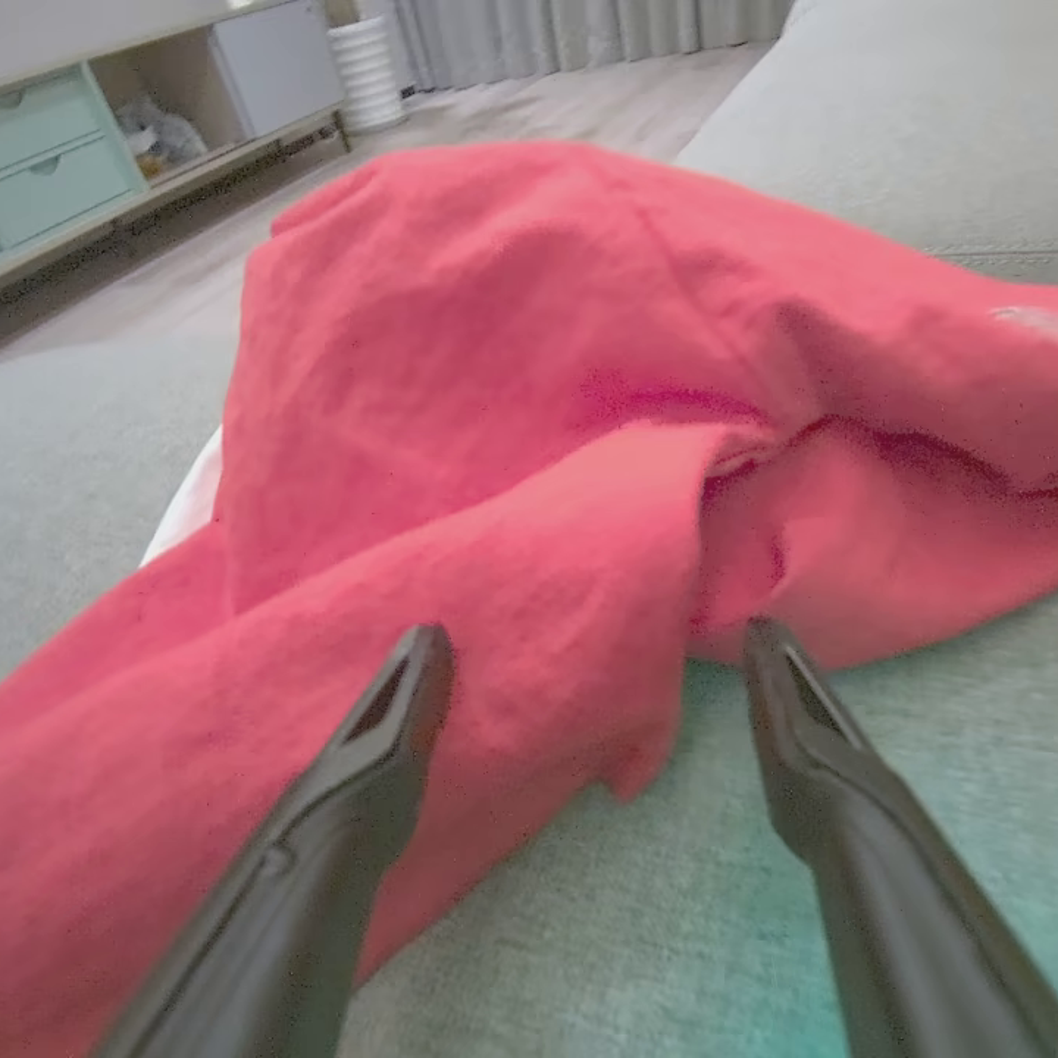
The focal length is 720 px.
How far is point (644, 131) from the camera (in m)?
2.059
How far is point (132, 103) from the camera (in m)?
2.095
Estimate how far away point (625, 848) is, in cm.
12.1
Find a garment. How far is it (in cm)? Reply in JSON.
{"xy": [632, 413], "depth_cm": 13.1}
